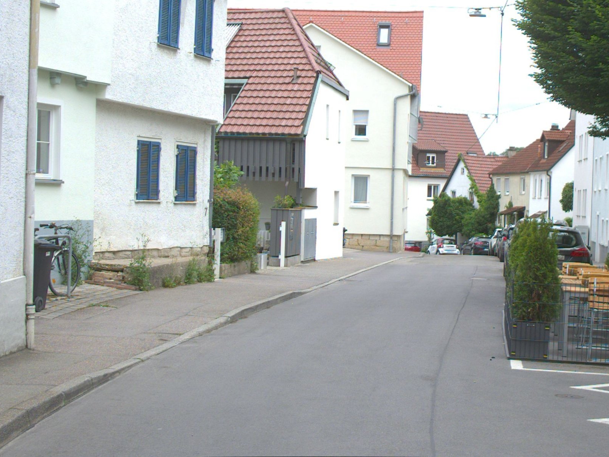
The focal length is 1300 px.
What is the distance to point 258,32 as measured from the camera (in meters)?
43.7

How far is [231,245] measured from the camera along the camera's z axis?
28.3 m

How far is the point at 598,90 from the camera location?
22.2 meters

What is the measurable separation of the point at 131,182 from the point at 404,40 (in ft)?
144

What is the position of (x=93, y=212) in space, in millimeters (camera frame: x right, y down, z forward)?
(-3445, -258, 21332)

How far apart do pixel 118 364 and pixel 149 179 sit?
1115 cm

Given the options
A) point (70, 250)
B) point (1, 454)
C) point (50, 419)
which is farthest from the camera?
point (70, 250)

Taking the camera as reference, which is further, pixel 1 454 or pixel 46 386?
pixel 46 386

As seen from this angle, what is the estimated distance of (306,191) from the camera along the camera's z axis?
4104 cm

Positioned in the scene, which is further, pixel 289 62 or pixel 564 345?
pixel 289 62

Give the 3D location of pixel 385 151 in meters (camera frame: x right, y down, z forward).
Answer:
(3.66, -3.47, 58.79)

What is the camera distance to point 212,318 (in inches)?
694

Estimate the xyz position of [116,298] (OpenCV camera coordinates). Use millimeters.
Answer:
(-2806, 1033, 19441)

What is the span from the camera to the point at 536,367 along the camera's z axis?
1368cm

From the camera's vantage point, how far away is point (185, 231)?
24787 mm

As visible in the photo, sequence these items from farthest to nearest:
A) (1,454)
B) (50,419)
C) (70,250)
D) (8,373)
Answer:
1. (70,250)
2. (8,373)
3. (50,419)
4. (1,454)

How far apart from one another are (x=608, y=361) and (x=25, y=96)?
701 cm

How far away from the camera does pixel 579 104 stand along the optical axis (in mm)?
24065

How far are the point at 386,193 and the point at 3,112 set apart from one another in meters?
47.5

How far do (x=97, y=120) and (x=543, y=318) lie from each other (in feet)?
32.2

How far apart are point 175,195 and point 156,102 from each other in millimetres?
2112

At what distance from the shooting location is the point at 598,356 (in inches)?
593

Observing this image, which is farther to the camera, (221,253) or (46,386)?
(221,253)
